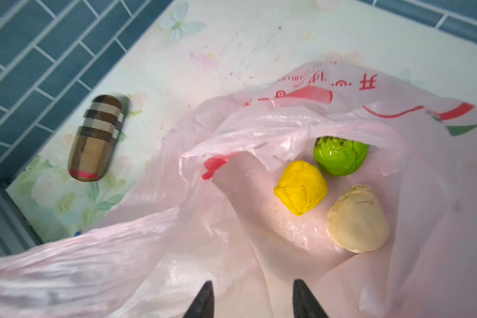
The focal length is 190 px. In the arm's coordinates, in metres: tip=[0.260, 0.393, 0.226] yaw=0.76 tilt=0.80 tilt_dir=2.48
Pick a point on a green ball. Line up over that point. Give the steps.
Green ball: pixel (340, 155)
Spot straight below the gripper: (268, 259)
Gap right in the image ≈ 0.097 m
Gap up in the image ≈ 0.119 m
Image right, in the arm's axes = (cos(yaw), sin(yaw)) = (cos(0.76), sin(0.76)) = (0.725, 0.689)
Image up, in the arm's axes = (-sin(yaw), cos(yaw)) = (-0.689, 0.725)
Move = gap right × image right + gap up × image up = 0.097 × (0.725, 0.689) + 0.119 × (-0.689, 0.725) = (-0.012, 0.153) m
New position = tip + move = (0.260, 0.393) + (-0.012, 0.153) = (0.248, 0.546) m
Length of the move = √((-0.012)² + 0.153²) = 0.153 m
Lined up before the move (within 0.02 m)? 0.153 ≥ 0.02, so no
